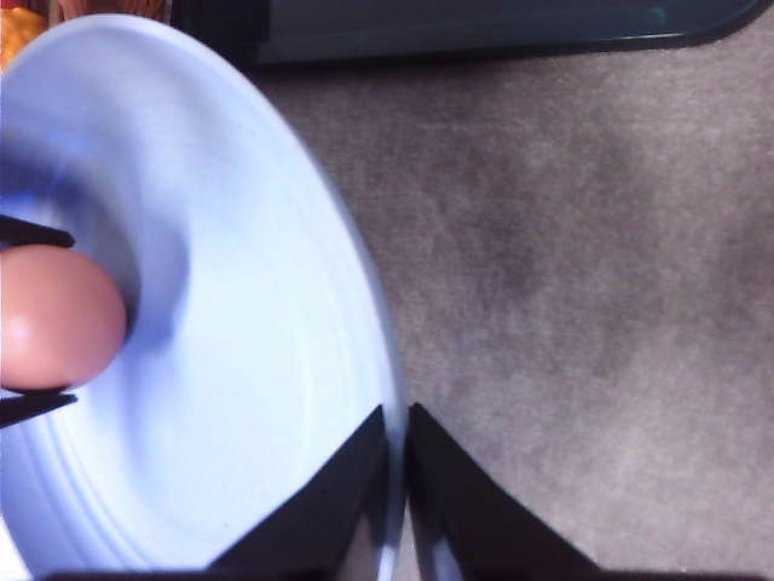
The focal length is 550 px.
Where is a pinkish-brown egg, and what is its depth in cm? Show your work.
Location: (63, 314)
Endpoints: (63, 248), (63, 386)
Size in the image = 386 − 248 = 138 px
Physical size ≈ 4.3 cm
Depth = focal length × physical size / size in the image = 550 × 4.3 / 138 = 17.1 cm
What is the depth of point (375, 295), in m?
0.10
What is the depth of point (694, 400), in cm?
15.7
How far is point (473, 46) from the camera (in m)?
0.19
